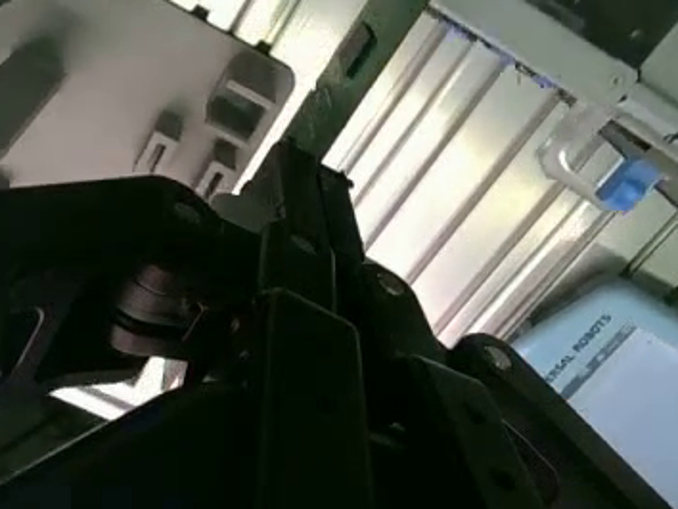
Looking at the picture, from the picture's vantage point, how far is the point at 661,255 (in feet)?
1.677

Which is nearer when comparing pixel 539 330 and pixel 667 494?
pixel 539 330

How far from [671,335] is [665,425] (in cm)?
7.9

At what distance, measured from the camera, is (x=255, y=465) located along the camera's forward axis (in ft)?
0.244

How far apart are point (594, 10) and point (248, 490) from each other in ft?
0.954

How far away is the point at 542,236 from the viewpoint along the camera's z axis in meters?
0.497

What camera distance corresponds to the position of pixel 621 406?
532 mm

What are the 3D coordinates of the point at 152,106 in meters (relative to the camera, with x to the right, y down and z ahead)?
(-0.107, -0.085, 0.424)

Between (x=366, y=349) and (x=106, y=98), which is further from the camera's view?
(x=106, y=98)

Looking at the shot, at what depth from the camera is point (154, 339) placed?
4.39 inches

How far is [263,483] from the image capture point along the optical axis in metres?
0.071

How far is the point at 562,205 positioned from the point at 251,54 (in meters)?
0.214

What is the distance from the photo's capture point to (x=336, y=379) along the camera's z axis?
9.1 cm

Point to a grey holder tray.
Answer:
(85, 69)

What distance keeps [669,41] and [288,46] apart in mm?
213

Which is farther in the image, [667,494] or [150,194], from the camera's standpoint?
[667,494]

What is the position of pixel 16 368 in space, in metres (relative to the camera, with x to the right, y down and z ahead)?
(-0.041, 0.014, 0.093)

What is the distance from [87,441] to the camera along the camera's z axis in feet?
0.244
